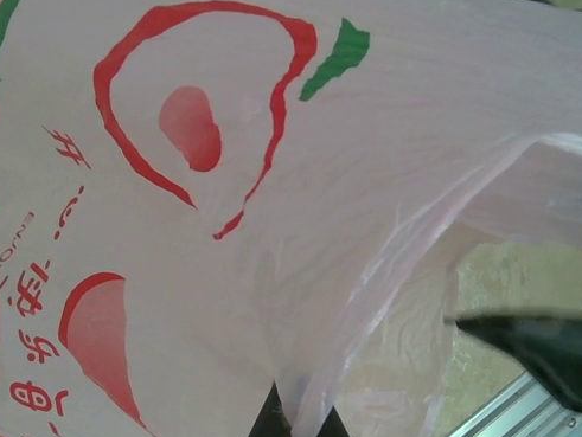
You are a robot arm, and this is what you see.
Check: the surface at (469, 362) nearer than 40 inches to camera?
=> Yep.
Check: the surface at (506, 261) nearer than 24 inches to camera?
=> Yep.
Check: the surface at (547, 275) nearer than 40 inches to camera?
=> Yep.
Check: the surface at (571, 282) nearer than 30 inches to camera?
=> Yep.
